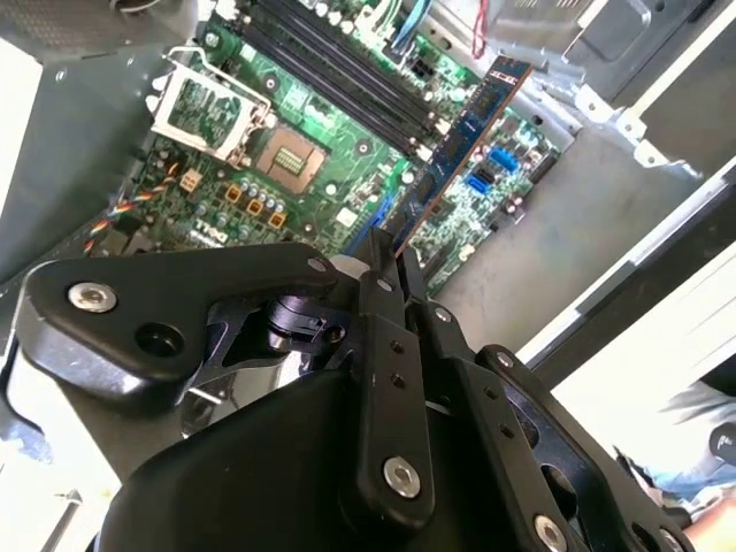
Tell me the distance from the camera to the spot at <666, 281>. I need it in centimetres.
19.9

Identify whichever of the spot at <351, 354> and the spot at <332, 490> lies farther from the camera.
spot at <351, 354>

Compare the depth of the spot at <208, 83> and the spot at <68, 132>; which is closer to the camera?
spot at <68, 132>

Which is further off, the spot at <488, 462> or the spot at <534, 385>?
spot at <534, 385>

